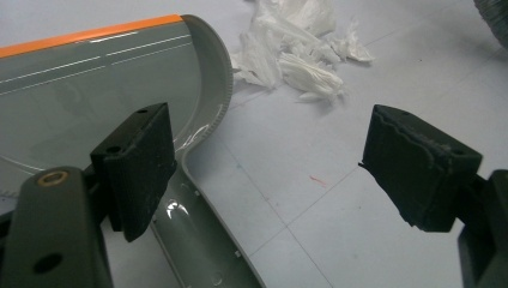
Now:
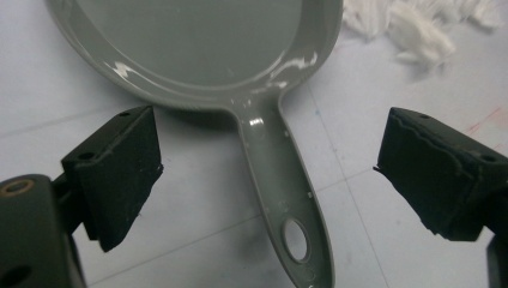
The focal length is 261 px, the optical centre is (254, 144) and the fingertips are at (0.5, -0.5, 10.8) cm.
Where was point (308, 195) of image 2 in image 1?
[236, 254]
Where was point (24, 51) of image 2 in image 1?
out of view
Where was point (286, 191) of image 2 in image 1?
[215, 258]
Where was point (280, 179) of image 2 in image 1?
[206, 247]
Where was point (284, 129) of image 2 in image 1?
[194, 188]
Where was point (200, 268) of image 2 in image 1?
out of view
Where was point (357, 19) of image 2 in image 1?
[254, 75]
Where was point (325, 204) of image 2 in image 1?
[270, 261]
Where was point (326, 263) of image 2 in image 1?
out of view
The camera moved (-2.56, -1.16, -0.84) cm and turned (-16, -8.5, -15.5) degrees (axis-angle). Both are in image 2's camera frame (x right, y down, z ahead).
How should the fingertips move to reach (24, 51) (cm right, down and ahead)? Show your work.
In image 1: out of view, so can't triangulate
Estimated depth ≈ 15.4 cm
Right of the camera ≈ -13.7 cm
Down from the camera ≈ -5.6 cm
From the fingertips = (right, down, depth) - fingertips = (-13.7, -5.6, 15.4) - (0.5, -0.5, 10.8) = (-14.2, -5.1, 4.6) cm
Would closing now pinch that exact spot? no
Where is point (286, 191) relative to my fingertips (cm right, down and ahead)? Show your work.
In image 1: (215, 258)
Lens distortion: small
Without the rotation = (215, 258) rotated by (16, 8.5, 15.5) degrees = (238, 170)
Disparity in x = 238 - 286 = -48 px
Pixels from centre = 238 - 254 = -16 px
Depth = (focal length × move right - pixels from centre × move ahead) / disparity = (261 × (-2.56) - (-16) × (-0.84)) / (-48) = (-668.16 - 13.44) / (-48) = -681.6 / (-48) = 14.2 cm
Right of the camera = (x - centre x) × depth / focal length = (286 - 254) × 14.2 / 261 = 1.7 cm
Down from the camera = (y - centre y) × depth / focal length = (191 - 144) × 14.2 / 261 = 2.6 cm
From the fingertips = (right, down, depth) - fingertips = (1.7, 2.6, 14.2) - (0.5, -0.5, 10.8) = (1.2, 3.1, 3.4) cm
Would closing now pinch that exact spot? no
